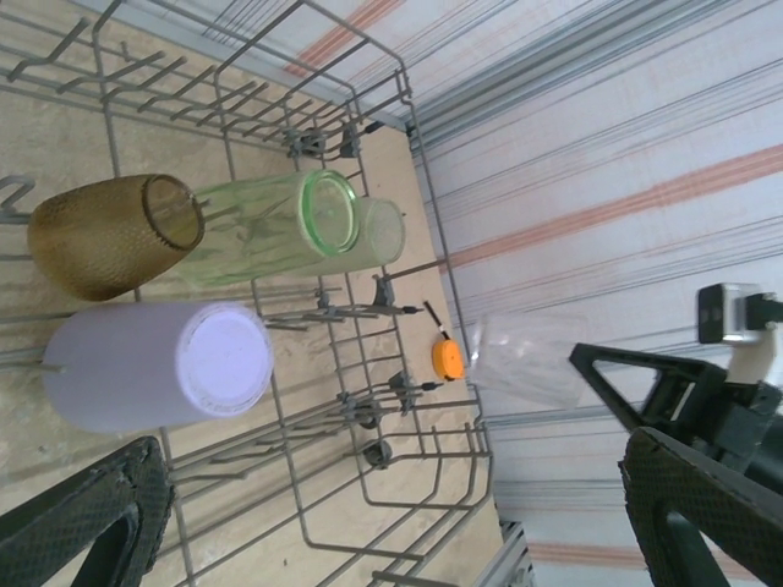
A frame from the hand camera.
Give me the width of the amber cup, please. Report lengths in cm. No need to be exact. Return JSON. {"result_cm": 7}
Hey, which is nearer the camera, the rack or the amber cup? Return JSON. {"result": "amber cup"}
